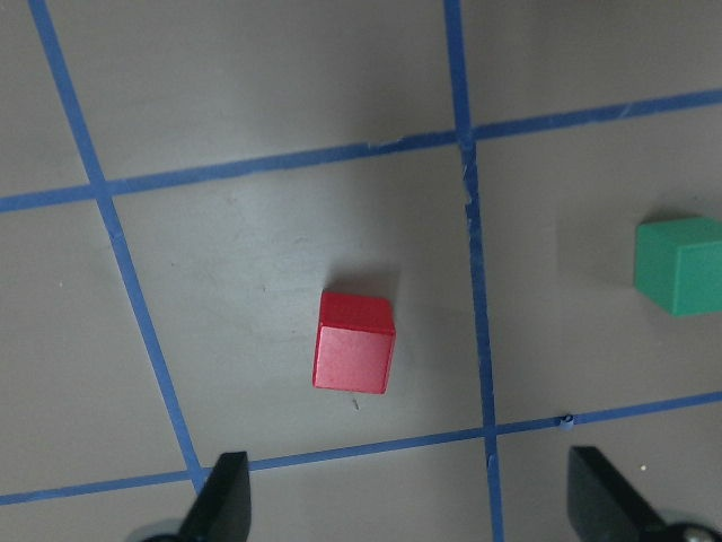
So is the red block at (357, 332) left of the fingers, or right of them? From what I can see, left.
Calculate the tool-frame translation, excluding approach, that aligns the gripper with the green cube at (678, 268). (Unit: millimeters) Go 179 millimeters right and 42 millimeters up.
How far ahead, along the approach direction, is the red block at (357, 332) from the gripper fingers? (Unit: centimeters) Roughly 16.6 centimeters.
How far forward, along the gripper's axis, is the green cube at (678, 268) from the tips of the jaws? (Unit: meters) 0.167 meters.
